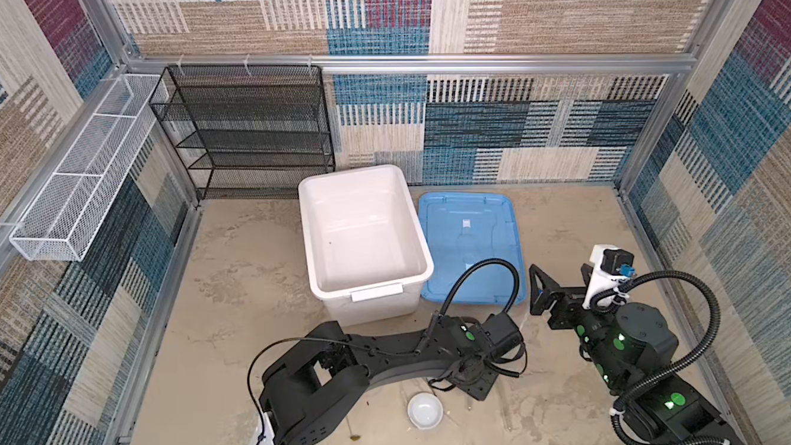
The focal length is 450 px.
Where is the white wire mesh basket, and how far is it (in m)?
(118, 120), 0.897 m
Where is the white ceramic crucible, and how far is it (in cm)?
(425, 410), 84.4 cm
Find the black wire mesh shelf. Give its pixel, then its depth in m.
(238, 132), 1.123 m
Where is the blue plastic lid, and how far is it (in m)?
(456, 231), 1.139 m
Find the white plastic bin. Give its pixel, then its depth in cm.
(368, 260), 107.0 cm
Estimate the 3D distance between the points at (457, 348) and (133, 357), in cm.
74.5
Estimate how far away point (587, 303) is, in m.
0.63
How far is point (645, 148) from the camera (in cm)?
117.2
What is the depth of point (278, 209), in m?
1.20
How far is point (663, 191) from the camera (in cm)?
111.3
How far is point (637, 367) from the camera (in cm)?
54.5
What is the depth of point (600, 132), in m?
1.17
